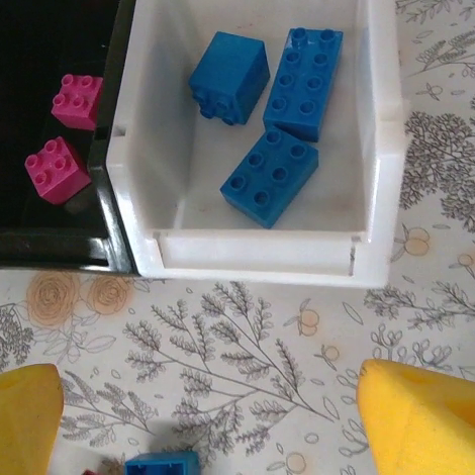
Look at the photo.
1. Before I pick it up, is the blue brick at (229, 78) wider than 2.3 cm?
Yes
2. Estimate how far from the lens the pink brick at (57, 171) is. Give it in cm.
Depth: 25.5 cm.
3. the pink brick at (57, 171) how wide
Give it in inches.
I'd say 1.3 in.
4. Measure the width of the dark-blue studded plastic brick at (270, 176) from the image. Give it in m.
Maybe 0.034 m.
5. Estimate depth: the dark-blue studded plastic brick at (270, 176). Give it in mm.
It's roughly 208 mm from the lens.
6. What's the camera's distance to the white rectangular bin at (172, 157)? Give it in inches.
8.8 in from the camera.
